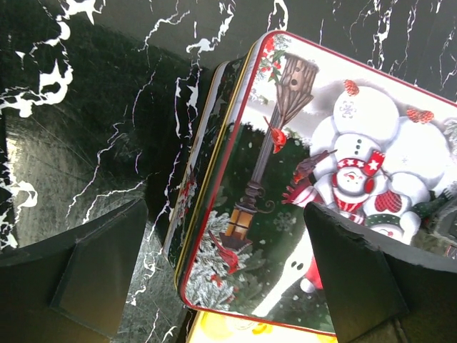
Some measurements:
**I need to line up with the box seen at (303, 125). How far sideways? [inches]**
1.7 inches to the right.

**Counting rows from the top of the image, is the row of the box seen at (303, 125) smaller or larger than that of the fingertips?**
Smaller.

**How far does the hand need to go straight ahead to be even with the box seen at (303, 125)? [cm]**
3.9 centimeters.

